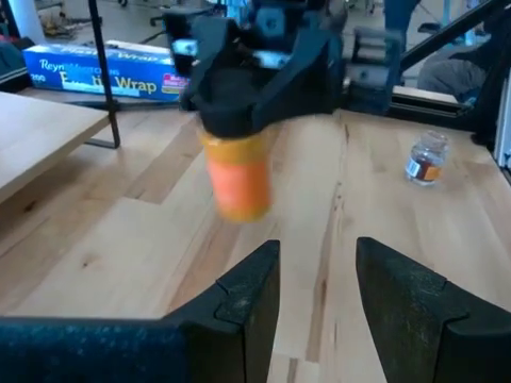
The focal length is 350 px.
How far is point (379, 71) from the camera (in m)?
0.235
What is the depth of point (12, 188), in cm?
28.9
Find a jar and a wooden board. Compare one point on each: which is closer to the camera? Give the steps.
Jar: at (426, 159), depth ≈ 41.6 cm
Wooden board: at (118, 245), depth ≈ 30.2 cm
Comparison: 30.2 < 41.6
Answer: wooden board
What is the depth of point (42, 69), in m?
0.519
